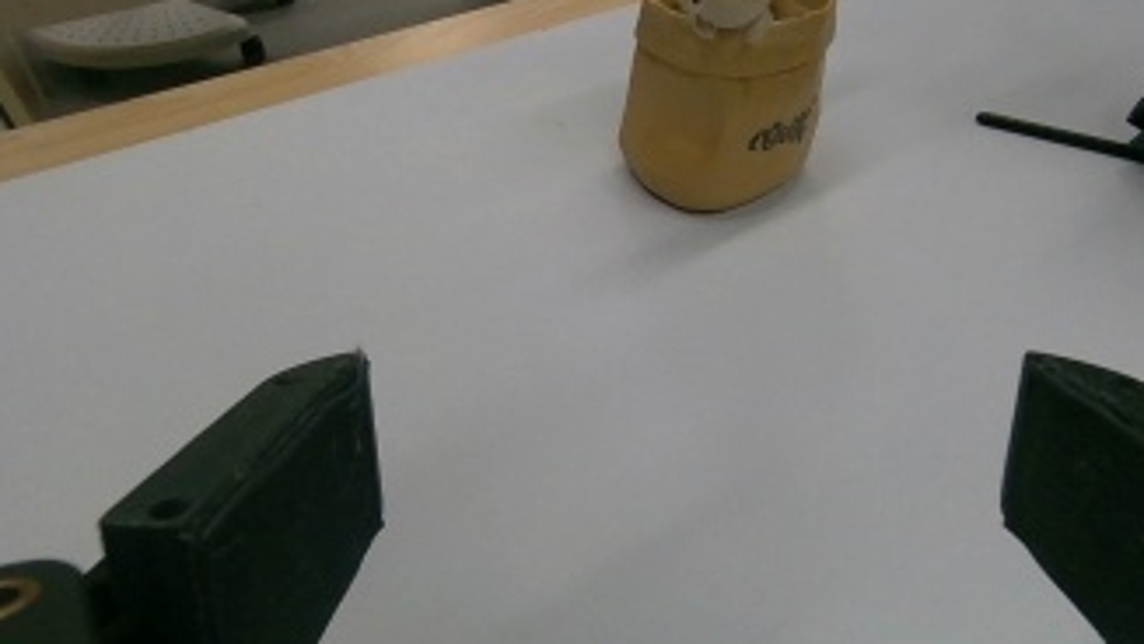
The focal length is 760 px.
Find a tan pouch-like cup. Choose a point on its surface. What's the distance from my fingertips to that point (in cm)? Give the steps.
Where the fingertips would meet: pixel (678, 396), depth ≈ 11.4 cm
Tan pouch-like cup: pixel (722, 92), depth ≈ 28.2 cm
Ahead = object depth - fingertip depth = 28.2 - 11.4 = 16.8 cm
Right of the fingertips ≈ 3.1 cm
Down from the fingertips ≈ -10.2 cm
Straight-line distance = sqrt(ahead^2 + right^2 + down^2) = sqrt(16.8^2 + 3.1^2 + (-10.2)^2) = 19.9 cm
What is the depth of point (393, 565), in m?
0.206
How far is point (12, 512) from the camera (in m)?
0.217
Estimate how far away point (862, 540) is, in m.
0.212
